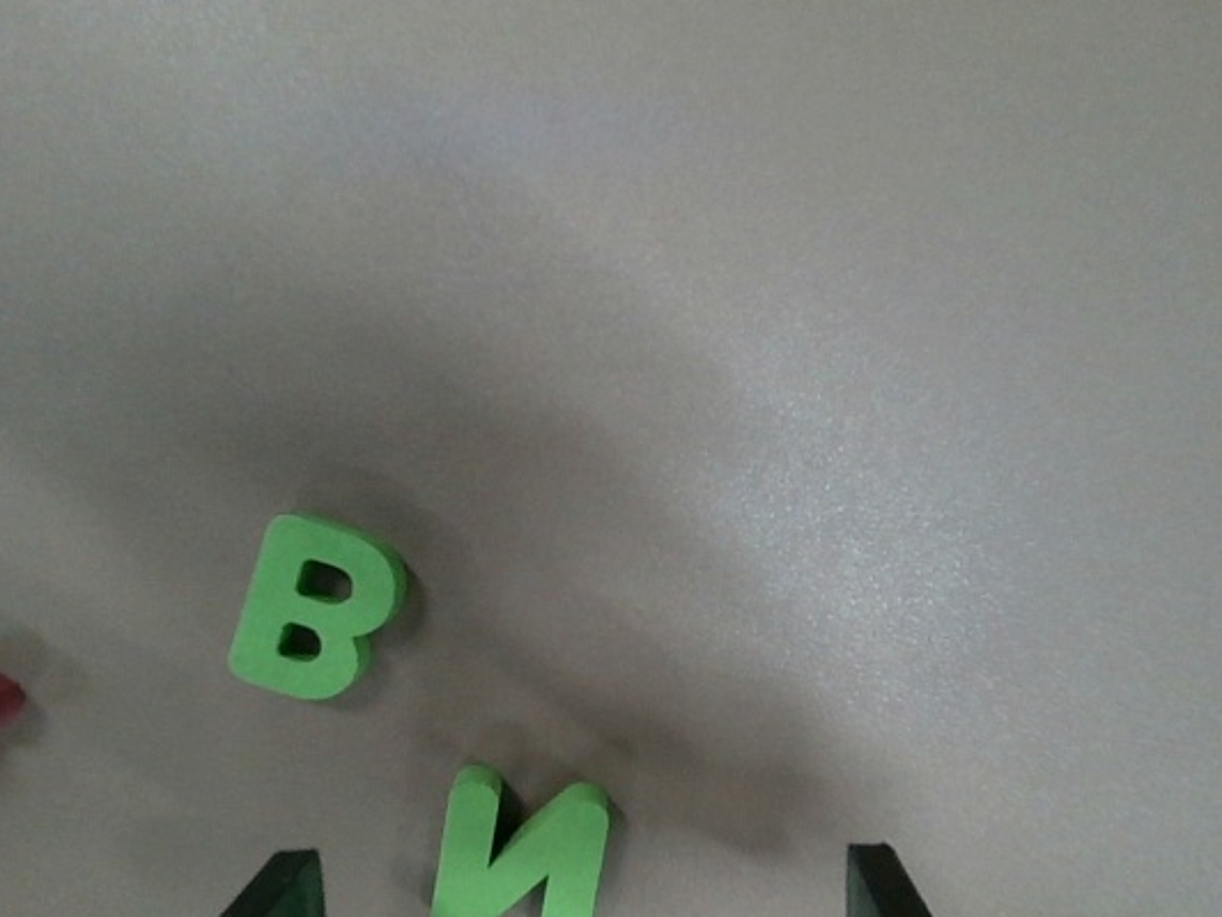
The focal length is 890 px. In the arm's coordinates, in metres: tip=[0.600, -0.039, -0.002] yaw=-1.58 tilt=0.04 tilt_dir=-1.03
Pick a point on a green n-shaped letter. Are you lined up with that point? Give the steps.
Green n-shaped letter: pixel (557, 851)
Going straight down, the gripper lands at: (587, 863)
Error right in the image ~ -0.006 m
Error up in the image ~ 0.003 m
Image right, in the arm's axes = (cos(yaw), sin(yaw)) = (cos(-1.58), sin(-1.58)) = (-0.009, -1.000)
Image up, in the arm's axes = (-sin(yaw), cos(yaw)) = (1.000, -0.009)
Move = error right * image right + error up * image up = -0.006 * (-0.009, -1.000) + 0.003 * (1.000, -0.009) = (0.003, 0.006) m
Target = tip + move = (0.600, -0.039) + (0.003, 0.006) = (0.603, -0.033) m
Distance to move = sqrt(0.003**2 + 0.006**2) = 0.007 m
Lined up (within 0.02 m)? 0.007 < 0.02, so yes
